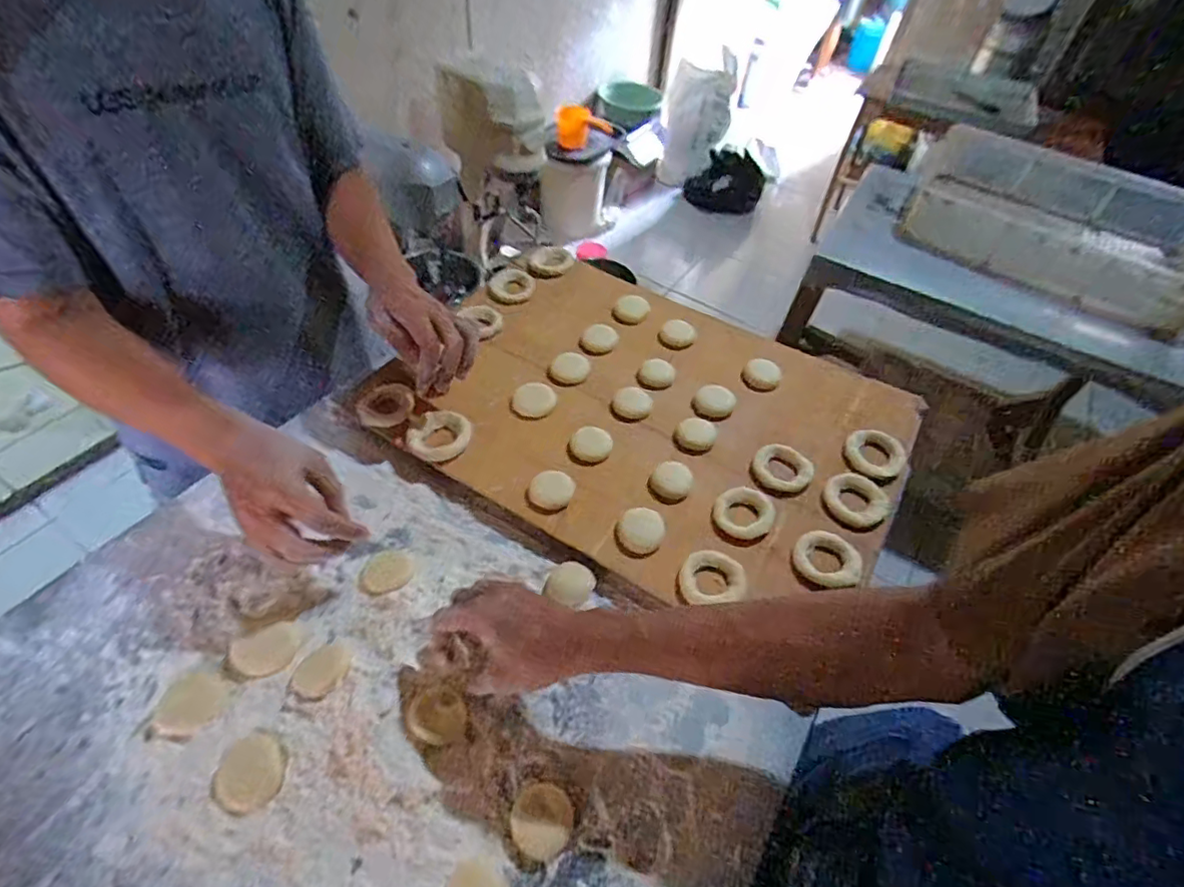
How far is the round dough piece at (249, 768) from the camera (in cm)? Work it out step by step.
Opposite edges: (251, 732), (251, 813)
True span: about 6.2 cm
Apparent span = 813 - 732 = 81 px
Focal length: about 570 px
Distance from the camera = focal length * true span / apparent span = 570 * 6.2 / 81 = 43.6 cm
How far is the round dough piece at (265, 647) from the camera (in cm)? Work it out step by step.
Opposite edges: (226, 666), (304, 634)
True span: about 7.4 cm
Apparent span = sqrt((304 - 226)^2 + (666 - 634)^2) = 84 px
Distance from the camera = focal length * true span / apparent span = 570 * 7.4 / 84 = 50.2 cm
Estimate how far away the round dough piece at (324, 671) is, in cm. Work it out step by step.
Opposite edges: (296, 696), (346, 646)
True span: about 6.0 cm
Apparent span = sqrt((346 - 296)^2 + (696 - 646)^2) = 71 px
Distance from the camera = focal length * true span / apparent span = 570 * 6.0 / 71 = 48.2 cm
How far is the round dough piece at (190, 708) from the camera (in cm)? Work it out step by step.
Opposite edges: (157, 736), (220, 674)
True span: about 7.2 cm
Apparent span = sqrt((220 - 157)^2 + (736 - 674)^2) = 88 px
Distance from the camera = focal length * true span / apparent span = 570 * 7.2 / 88 = 46.6 cm
